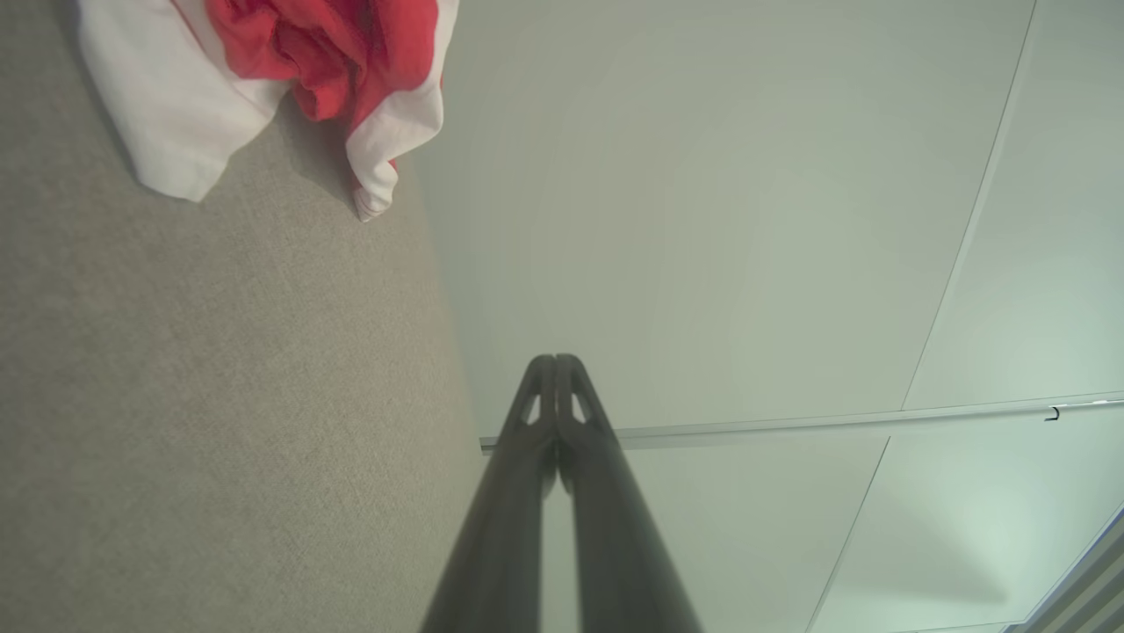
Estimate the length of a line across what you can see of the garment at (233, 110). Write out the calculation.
Real size ≈ 12.3 cm
Endpoints: (108, 110), (442, 110)
Apparent size = 442 − 108 = 334 px
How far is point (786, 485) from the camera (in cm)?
108.1
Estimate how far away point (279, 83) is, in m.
0.196
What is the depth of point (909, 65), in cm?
57.2
